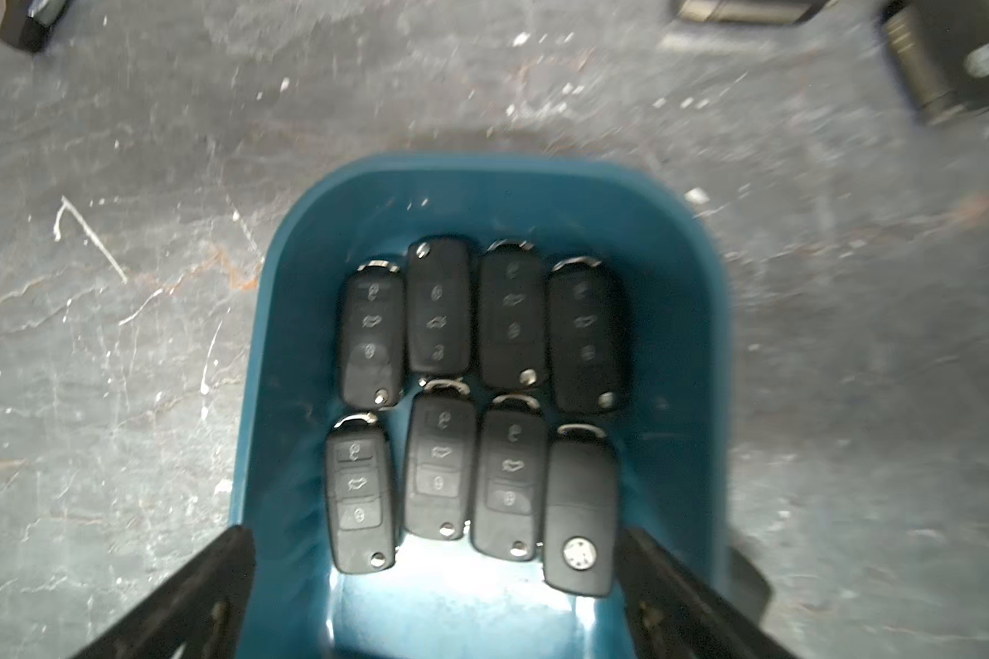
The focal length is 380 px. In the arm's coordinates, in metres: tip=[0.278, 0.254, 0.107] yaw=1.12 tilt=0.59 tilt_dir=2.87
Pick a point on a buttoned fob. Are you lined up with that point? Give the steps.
Buttoned fob: at (372, 306)
Spot straight below the gripper: (462, 467)
Offset right in the image ≈ -0.043 m
Offset up in the image ≈ 0.070 m
Image right, in the arm's axes = (cos(yaw), sin(yaw)) = (cos(1.12), sin(1.12)) = (0.436, 0.900)
Image up, in the arm's axes = (-sin(yaw), cos(yaw)) = (-0.900, 0.436)
Move = offset right × image right + offset up × image up = -0.043 × (0.436, 0.900) + 0.070 × (-0.900, 0.436) = (-0.082, -0.008) m
Target = tip + move = (0.278, 0.254) + (-0.082, -0.008) = (0.196, 0.246) m
Length of the move = √((-0.082)² + (-0.008)²) = 0.082 m
Lined up (within 0.02 m)? 0.082 ≥ 0.02, so no
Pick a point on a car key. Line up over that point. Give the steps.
Car key: at (584, 473)
Spot straight below the gripper: (462, 467)
Offset right in the image ≈ 0.055 m
Offset up in the image ≈ 0.000 m
Image right, in the arm's axes = (cos(yaw), sin(yaw)) = (cos(1.12), sin(1.12)) = (0.436, 0.900)
Image up, in the arm's axes = (-sin(yaw), cos(yaw)) = (-0.900, 0.436)
Move = offset right × image right + offset up × image up = 0.055 × (0.436, 0.900) + 0.000 × (-0.900, 0.436) = (0.024, 0.050) m
Target = tip + move = (0.278, 0.254) + (0.024, 0.050) = (0.302, 0.304) m
Length of the move = √(0.024² + 0.050²) = 0.055 m
Lined up before moving (within 0.02 m)? 0.055 ≥ 0.02, so no
